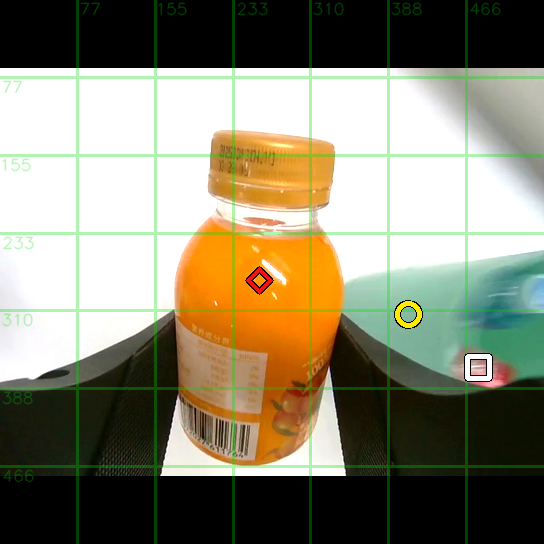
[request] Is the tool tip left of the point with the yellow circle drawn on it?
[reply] Yes.
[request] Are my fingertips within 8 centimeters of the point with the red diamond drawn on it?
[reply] Yes.
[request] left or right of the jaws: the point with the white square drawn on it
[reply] Right.
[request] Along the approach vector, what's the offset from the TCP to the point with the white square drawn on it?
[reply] 6.8 centimeters.
